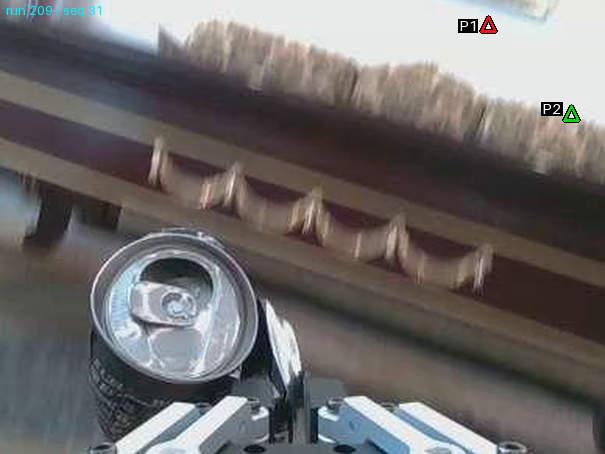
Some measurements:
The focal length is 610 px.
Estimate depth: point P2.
Point P2 sits about 8.5 feet away.
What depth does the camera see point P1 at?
8.6 feet or so.
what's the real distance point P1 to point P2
Best guess: 1.6 feet.
